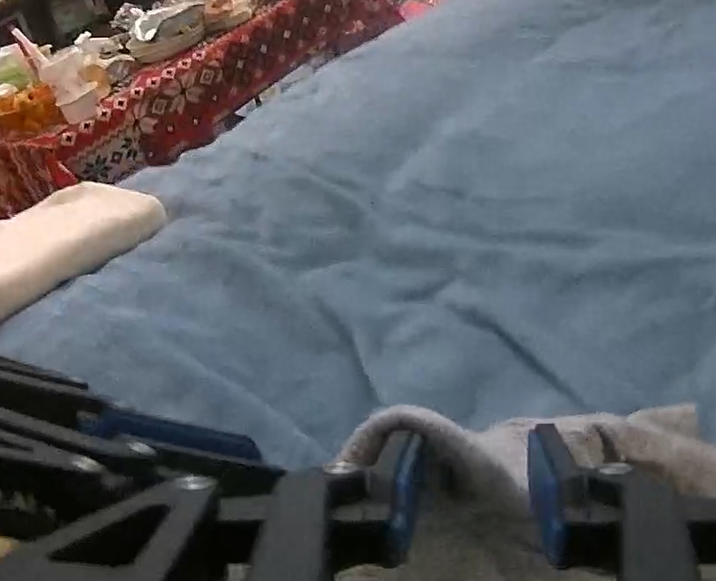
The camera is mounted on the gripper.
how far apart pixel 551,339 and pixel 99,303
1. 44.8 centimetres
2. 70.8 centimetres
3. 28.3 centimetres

3.

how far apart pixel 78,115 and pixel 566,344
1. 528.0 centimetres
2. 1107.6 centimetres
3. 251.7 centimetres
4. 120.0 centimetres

4.

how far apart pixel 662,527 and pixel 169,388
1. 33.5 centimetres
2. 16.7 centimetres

1.

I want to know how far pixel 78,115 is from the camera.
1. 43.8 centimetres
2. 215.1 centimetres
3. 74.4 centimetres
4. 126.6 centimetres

4.

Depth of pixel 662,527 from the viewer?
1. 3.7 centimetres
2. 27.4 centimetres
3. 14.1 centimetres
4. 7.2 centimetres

4.

